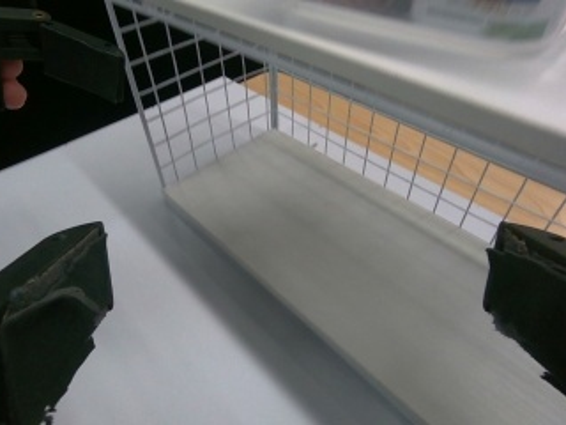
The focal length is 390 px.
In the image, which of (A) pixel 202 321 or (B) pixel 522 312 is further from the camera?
(A) pixel 202 321

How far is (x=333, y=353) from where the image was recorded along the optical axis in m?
0.268

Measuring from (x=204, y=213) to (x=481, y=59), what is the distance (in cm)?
26.2

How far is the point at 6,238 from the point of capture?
1.127ft

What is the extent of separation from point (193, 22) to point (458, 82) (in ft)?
0.479

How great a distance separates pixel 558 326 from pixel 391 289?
220 millimetres

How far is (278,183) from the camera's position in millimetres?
375

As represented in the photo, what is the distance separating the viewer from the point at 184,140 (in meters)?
0.449

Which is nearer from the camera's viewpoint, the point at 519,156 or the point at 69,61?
the point at 519,156

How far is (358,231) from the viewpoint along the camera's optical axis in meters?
0.329

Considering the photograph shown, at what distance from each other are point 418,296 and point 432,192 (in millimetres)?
136

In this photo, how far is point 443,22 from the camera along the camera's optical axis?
0.141 metres

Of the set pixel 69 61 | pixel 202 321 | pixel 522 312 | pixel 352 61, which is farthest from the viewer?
pixel 202 321

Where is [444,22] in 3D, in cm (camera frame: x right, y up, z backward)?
(5.8, 6.8, -14.0)

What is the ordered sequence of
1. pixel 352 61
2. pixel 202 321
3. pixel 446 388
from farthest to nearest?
pixel 202 321 → pixel 446 388 → pixel 352 61

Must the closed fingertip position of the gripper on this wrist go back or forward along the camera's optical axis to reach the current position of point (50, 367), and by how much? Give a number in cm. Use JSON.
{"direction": "back", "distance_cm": 5.1}

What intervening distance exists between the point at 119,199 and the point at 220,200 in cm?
10.9

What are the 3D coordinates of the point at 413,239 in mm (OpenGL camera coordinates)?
(106, -22, -321)

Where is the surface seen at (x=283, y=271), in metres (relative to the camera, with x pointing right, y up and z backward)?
(0.000, -0.046, -0.301)

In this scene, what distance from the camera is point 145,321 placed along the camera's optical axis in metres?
0.286

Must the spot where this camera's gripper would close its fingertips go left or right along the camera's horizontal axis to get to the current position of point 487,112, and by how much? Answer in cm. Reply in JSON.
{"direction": "right", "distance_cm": 5.6}

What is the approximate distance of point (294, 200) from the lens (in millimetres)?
357

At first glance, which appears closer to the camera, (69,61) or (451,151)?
(69,61)

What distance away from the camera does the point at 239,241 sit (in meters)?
0.324

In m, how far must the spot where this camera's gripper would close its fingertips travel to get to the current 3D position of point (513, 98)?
0.076

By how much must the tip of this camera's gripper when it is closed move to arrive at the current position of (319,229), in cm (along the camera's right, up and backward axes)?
(2.8, -0.8, -21.9)

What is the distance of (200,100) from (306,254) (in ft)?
1.004
